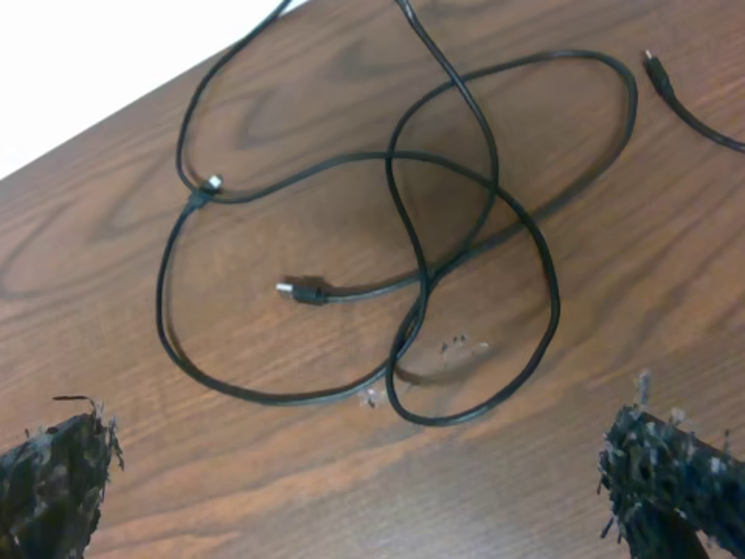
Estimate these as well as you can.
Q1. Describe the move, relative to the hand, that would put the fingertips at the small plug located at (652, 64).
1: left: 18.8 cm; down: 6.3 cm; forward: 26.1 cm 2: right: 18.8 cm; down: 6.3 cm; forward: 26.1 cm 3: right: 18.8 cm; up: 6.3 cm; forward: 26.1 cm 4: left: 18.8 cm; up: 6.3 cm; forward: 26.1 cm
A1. 3

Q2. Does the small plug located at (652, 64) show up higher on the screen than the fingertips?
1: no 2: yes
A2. 2

